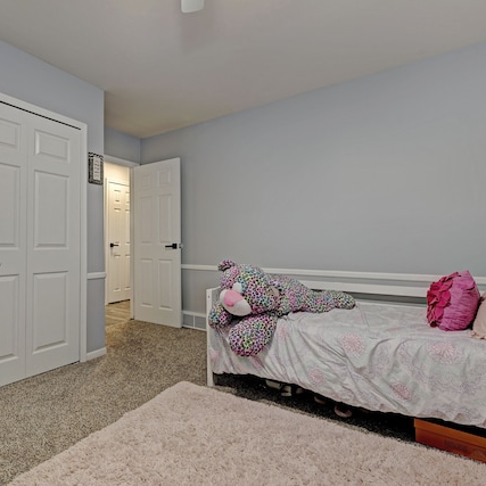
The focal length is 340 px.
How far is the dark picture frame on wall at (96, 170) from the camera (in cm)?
301.9
